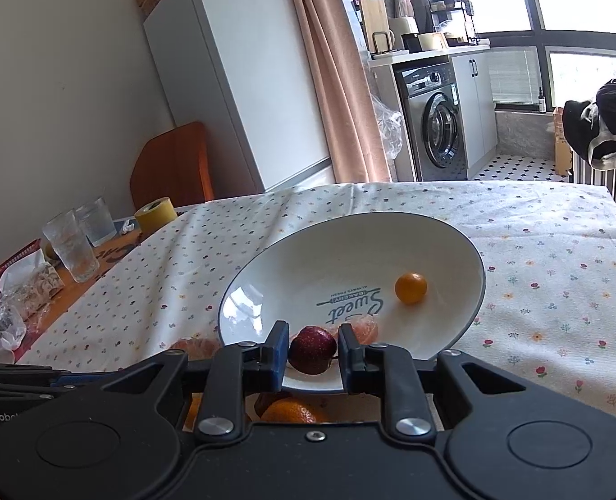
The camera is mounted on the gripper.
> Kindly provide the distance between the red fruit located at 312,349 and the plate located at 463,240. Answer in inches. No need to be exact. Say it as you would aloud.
seven inches
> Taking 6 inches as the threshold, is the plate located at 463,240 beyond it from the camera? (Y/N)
Y
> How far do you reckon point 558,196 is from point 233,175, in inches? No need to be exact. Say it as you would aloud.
forty-one inches
